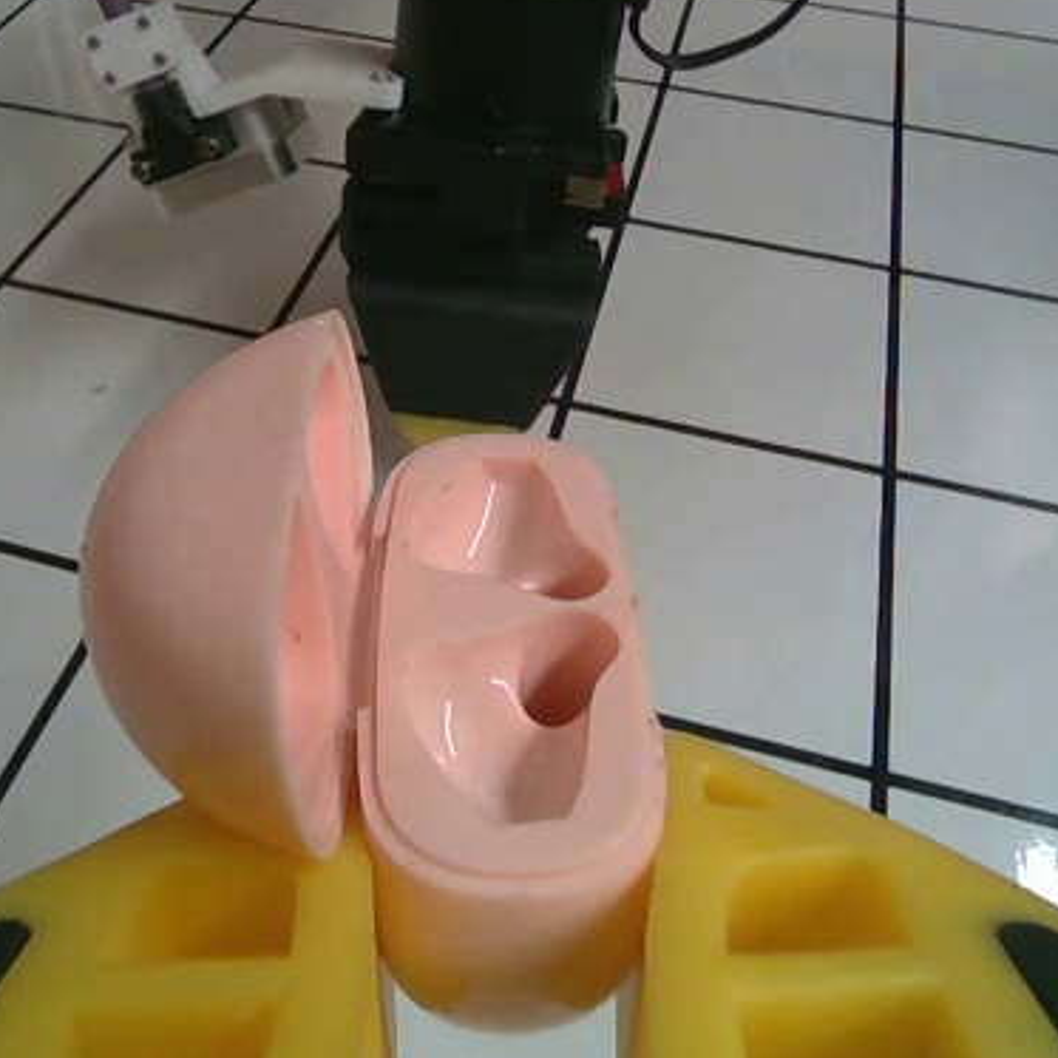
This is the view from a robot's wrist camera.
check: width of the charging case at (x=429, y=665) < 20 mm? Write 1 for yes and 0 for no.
0
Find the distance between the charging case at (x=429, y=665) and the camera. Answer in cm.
Depth: 8.0 cm.
